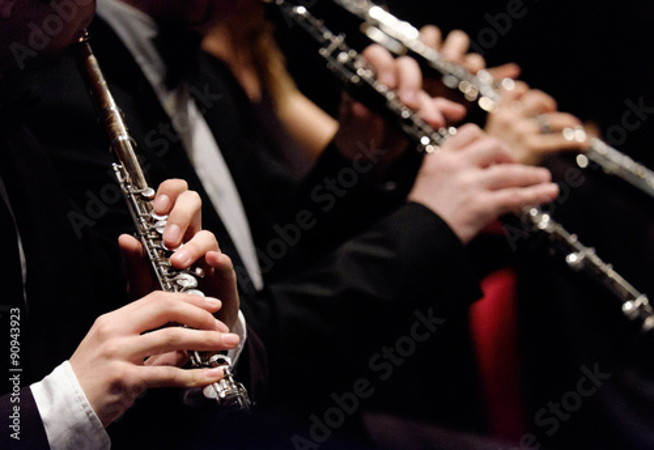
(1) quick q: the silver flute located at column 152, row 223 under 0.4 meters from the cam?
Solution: No
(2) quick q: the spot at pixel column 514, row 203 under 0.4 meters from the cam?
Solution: No
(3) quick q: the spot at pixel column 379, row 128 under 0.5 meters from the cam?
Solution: No
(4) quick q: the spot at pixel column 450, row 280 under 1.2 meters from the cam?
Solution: Yes
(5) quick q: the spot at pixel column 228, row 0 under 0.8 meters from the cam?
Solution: No
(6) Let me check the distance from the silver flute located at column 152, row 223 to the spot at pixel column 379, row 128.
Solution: Approximately 376 millimeters.
